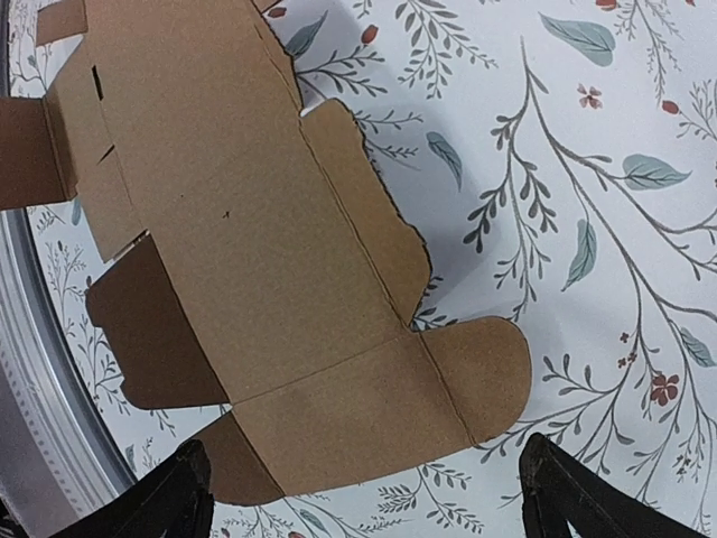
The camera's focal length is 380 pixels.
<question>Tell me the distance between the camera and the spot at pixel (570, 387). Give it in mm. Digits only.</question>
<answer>134</answer>
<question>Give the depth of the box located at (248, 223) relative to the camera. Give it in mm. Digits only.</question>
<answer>163</answer>
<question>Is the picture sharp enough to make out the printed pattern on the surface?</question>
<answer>Yes, the pattern is clear enough to make out.</answer>
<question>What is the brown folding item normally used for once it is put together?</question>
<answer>Holding or shipping things</answer>
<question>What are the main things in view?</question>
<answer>Unfolded cardboard box, floral-patterned surface, dark gripper tips</answer>
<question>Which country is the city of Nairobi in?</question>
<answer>Kenya</answer>
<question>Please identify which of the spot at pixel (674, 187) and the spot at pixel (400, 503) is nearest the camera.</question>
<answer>spot at pixel (674, 187)</answer>
